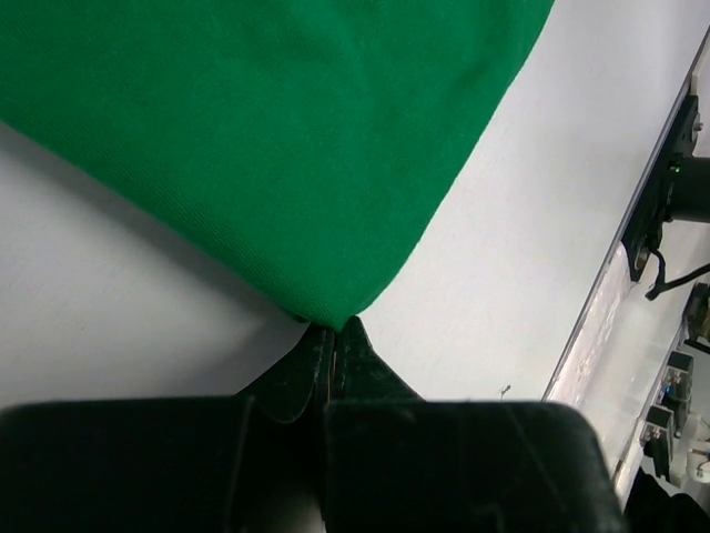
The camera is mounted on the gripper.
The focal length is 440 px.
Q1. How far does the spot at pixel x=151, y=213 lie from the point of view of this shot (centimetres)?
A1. Approximately 10.1 centimetres.

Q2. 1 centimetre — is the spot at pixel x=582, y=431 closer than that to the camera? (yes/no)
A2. no

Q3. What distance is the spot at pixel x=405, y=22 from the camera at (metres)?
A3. 0.134 metres, roughly.

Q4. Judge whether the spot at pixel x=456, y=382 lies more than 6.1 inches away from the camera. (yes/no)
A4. yes

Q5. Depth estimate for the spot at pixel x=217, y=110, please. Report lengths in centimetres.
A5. 10.1 centimetres.

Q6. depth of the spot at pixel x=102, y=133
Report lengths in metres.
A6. I'd say 0.087 metres.

